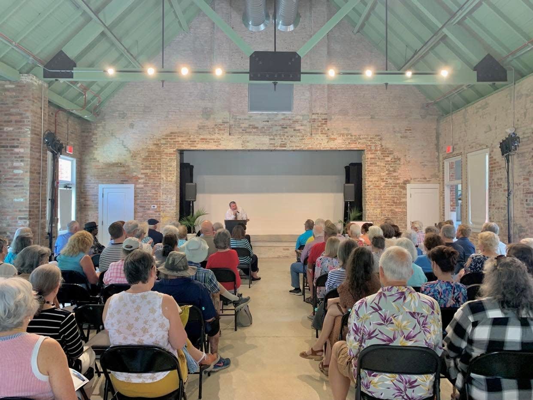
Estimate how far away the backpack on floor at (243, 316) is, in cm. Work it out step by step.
Endpoints: (244, 305), (244, 327)
Actual span ~ 28.3 cm
Span in the image = 327 - 305 = 22 px
Focal length ~ 380 px
Depth = focal length * actual span / span in the image = 380 * 28.3 / 22 = 488.8 cm
